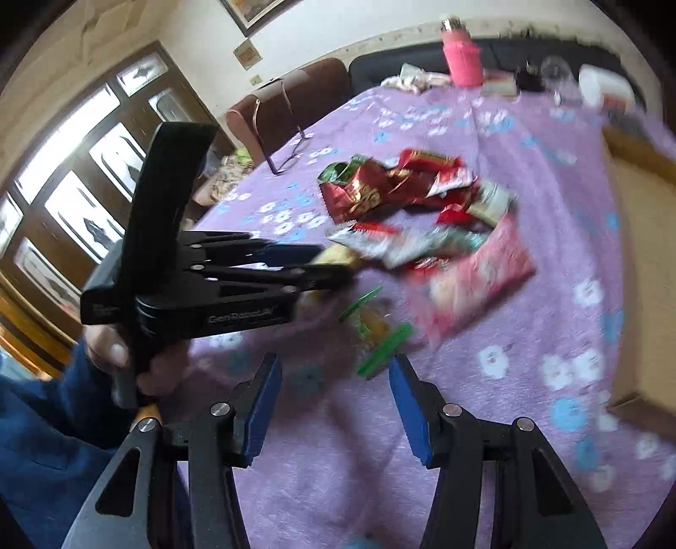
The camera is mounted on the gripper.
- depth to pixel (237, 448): 6 cm.
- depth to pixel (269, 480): 13 cm.
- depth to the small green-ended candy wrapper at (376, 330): 16 cm.
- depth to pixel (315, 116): 140 cm.
